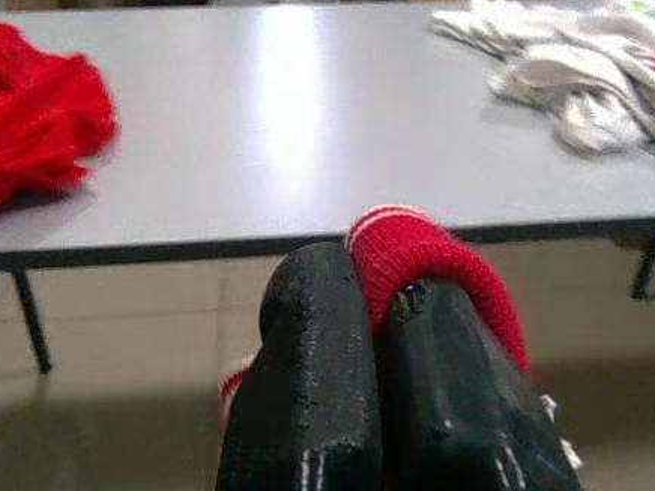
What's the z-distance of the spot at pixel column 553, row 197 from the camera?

About 430 mm.

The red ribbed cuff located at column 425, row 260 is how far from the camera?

About 79 mm.

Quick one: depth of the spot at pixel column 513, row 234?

About 401 mm.

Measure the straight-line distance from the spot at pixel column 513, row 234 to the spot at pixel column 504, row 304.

About 334 mm.

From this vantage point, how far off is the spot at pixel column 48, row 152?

About 428 mm.

